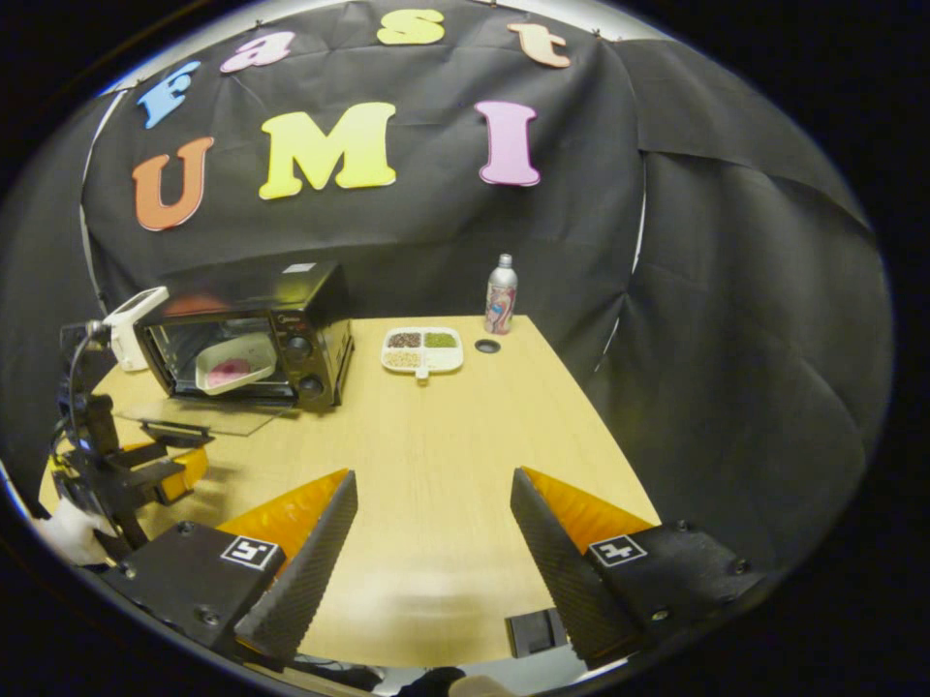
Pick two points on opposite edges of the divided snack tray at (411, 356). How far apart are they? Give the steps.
Actual size: about 15.7 cm
Edge pixels: (381, 353), (462, 353)
Size in pixels = 462 - 381 = 81 px
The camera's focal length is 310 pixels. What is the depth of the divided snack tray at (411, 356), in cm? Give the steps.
Depth = focal length * actual size / size in pixels = 310 * 15.7 / 81 = 60.1 cm
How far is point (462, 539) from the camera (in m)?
0.28
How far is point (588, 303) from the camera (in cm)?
83.0
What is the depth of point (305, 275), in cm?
47.9
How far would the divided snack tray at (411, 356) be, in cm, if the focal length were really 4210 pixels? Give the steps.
Depth = focal length * actual size / size in pixels = 4210 * 15.7 / 81 = 816.0 cm
